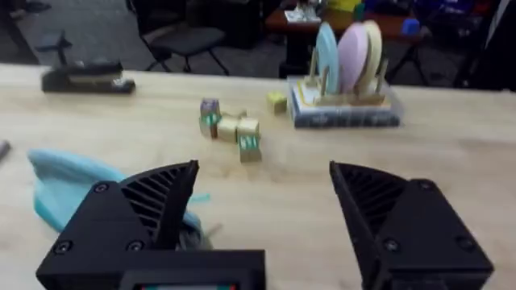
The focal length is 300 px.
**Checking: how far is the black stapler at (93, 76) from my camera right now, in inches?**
23.5 in from the camera.

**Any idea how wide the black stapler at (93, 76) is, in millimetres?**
62 mm

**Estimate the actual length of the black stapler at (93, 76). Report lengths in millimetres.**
It's about 159 mm long.

